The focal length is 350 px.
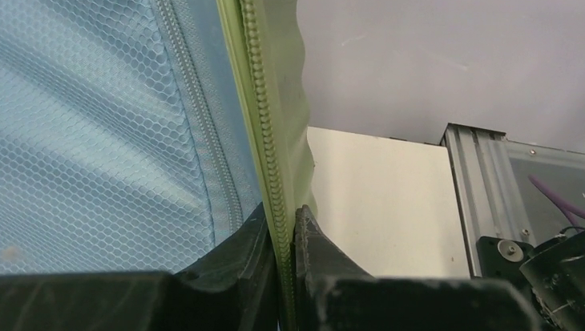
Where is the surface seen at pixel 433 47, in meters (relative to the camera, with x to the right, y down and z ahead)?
(0.199, -0.166, 0.485)

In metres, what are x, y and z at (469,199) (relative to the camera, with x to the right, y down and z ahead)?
(0.246, 0.047, 0.475)

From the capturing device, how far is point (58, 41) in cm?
15.4

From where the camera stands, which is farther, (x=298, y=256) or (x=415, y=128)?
(x=415, y=128)

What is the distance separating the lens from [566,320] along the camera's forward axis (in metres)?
0.263

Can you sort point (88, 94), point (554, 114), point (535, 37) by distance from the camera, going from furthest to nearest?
1. point (554, 114)
2. point (535, 37)
3. point (88, 94)

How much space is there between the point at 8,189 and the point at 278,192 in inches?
6.31

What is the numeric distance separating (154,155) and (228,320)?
12.4 cm

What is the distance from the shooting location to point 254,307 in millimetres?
66

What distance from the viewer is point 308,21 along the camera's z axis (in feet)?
1.592

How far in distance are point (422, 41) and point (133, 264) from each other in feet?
1.507

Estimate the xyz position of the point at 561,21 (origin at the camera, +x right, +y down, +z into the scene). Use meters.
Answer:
(0.338, -0.181, 0.427)

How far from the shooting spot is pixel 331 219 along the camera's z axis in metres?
0.434

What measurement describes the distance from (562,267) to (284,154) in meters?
0.283

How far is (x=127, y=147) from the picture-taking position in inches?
6.37

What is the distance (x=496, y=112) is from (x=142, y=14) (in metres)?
0.553

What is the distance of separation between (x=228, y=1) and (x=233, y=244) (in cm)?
6.3

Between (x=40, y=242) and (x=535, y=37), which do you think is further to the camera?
(x=535, y=37)

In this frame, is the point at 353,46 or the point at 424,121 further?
the point at 424,121

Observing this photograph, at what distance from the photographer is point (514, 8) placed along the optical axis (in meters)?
0.427

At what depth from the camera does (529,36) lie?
44.8 centimetres

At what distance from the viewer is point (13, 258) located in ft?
0.629

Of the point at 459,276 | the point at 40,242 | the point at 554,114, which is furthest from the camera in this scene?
the point at 554,114
